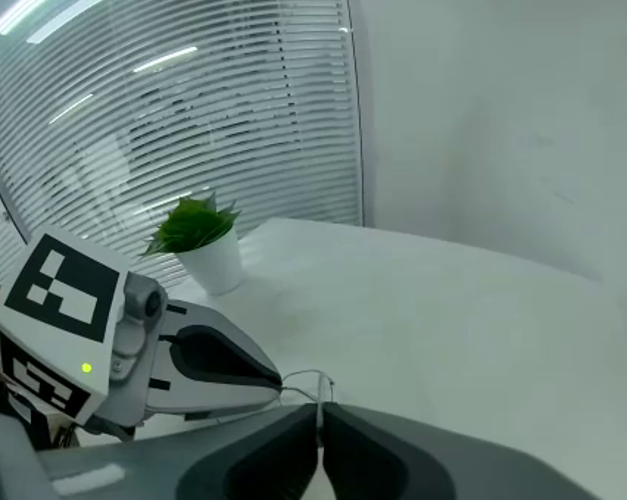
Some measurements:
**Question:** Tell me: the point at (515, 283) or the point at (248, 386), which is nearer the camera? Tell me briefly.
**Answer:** Should be the point at (248, 386).

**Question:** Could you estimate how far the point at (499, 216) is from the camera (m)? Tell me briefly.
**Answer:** I'd estimate 0.516 meters.

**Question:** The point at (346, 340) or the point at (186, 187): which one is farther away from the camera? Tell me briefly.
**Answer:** That would be the point at (186, 187).

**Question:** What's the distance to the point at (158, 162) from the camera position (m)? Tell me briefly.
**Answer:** 0.507 meters, roughly.

